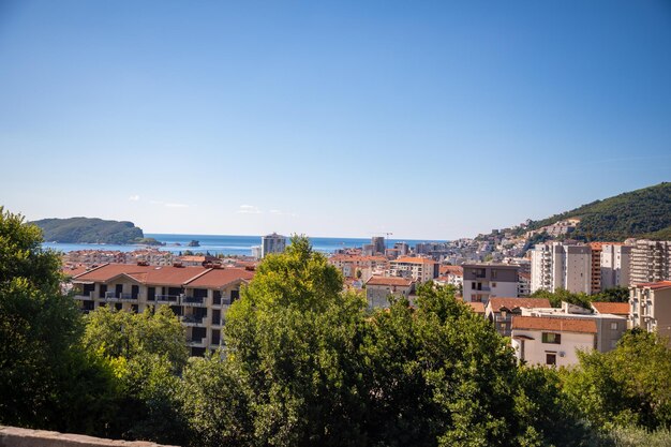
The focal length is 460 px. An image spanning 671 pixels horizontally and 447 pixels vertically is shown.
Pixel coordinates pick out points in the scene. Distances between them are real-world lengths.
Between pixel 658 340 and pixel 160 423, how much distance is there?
91.0 feet

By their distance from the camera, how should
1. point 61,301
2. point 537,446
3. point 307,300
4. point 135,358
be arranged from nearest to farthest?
1. point 537,446
2. point 61,301
3. point 135,358
4. point 307,300

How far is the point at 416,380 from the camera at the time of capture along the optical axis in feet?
38.9

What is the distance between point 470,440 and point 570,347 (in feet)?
89.0

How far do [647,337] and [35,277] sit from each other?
30.0m

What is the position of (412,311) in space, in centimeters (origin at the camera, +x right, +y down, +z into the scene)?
(231, 265, 1388)

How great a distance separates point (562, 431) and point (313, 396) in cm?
596

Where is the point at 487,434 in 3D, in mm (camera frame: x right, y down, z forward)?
(3408, 4745, 10344)

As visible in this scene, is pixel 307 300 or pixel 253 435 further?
pixel 307 300

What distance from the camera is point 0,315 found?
1102 cm

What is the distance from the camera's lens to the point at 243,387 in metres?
11.1

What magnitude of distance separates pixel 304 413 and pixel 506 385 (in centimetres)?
478

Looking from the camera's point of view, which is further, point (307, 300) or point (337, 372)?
point (307, 300)

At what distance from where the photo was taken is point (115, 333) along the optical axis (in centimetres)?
2550

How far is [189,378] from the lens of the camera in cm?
1188

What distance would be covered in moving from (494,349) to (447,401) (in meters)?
1.93

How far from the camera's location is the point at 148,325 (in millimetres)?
26141

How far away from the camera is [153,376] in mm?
12812

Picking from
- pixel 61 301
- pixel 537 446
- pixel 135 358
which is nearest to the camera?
pixel 537 446

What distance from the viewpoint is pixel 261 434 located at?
33.3ft

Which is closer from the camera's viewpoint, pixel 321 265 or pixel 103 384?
pixel 103 384

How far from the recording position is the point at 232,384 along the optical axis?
11172 mm

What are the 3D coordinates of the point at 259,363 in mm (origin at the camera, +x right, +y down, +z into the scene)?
(-1872, 3479, 11406)
